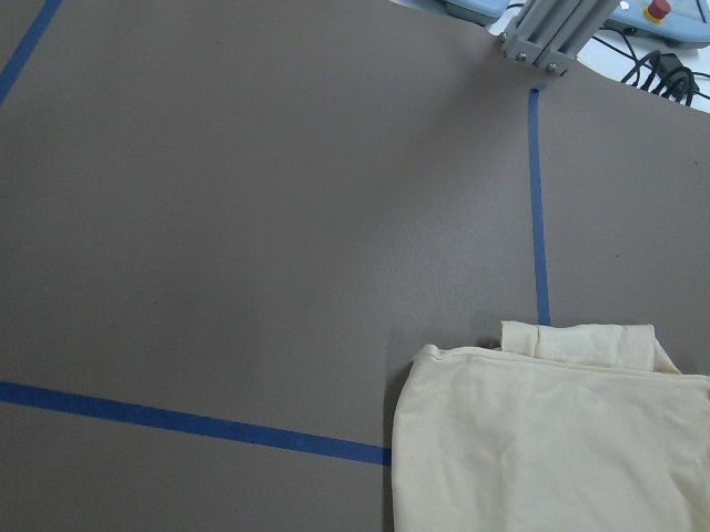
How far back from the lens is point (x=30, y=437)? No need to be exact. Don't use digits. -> two hundred fifty-seven millimetres
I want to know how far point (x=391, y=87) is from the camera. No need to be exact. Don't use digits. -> four hundred twenty-nine millimetres
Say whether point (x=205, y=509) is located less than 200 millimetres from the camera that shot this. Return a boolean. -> false
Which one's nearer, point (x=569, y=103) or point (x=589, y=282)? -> point (x=589, y=282)
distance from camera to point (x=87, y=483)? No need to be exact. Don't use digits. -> two hundred fifty-six millimetres
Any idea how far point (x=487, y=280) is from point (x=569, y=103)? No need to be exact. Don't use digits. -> two hundred twenty-four millimetres
